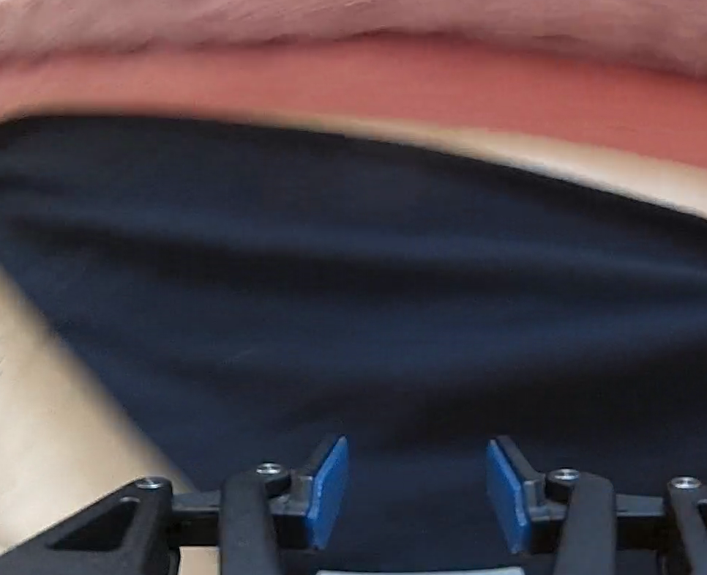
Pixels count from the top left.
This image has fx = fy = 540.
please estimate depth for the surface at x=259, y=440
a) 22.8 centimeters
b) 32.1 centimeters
a)
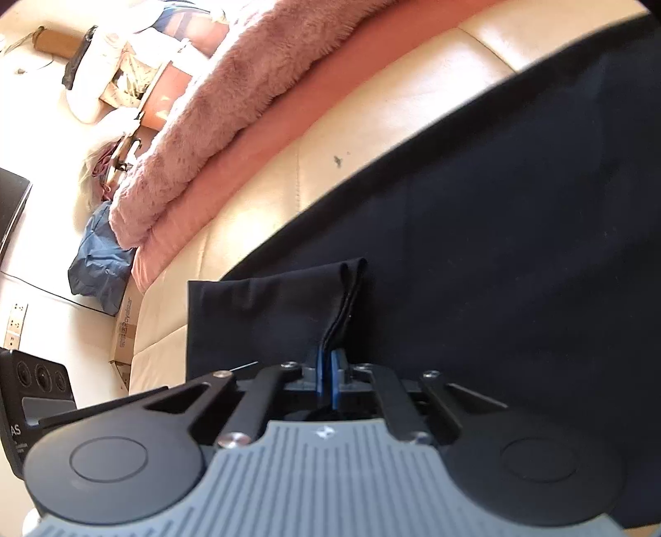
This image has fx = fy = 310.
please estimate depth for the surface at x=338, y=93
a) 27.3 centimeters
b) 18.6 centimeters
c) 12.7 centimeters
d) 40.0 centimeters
a)
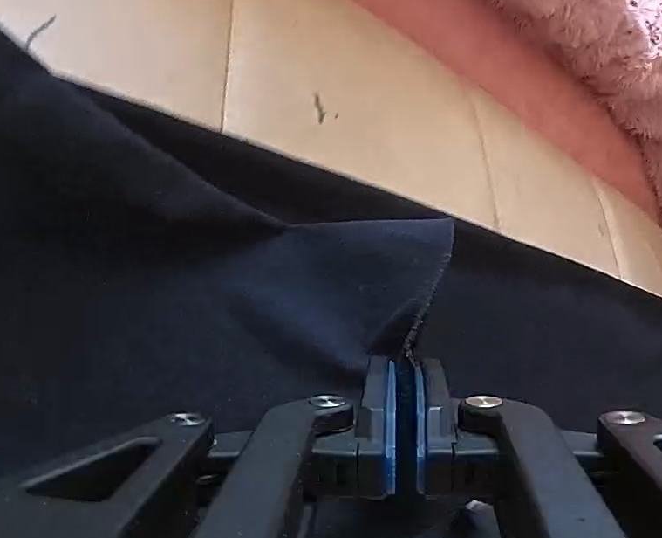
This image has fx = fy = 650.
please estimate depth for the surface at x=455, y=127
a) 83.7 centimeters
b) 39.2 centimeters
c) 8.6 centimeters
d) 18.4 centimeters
b)
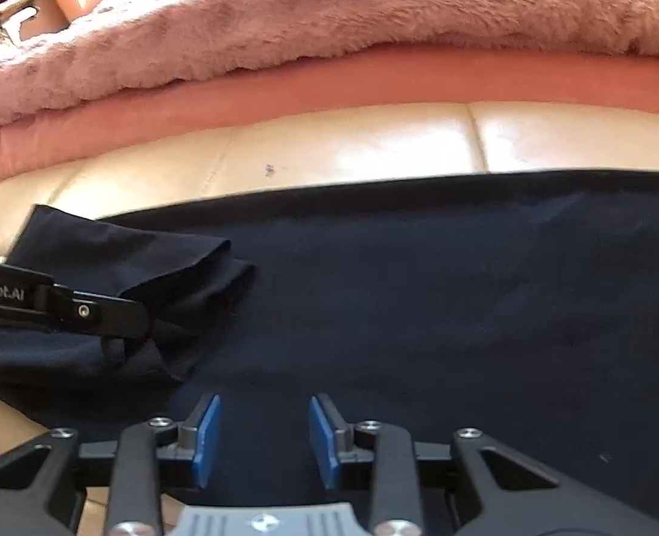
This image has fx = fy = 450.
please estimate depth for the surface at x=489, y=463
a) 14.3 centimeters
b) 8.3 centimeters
b)
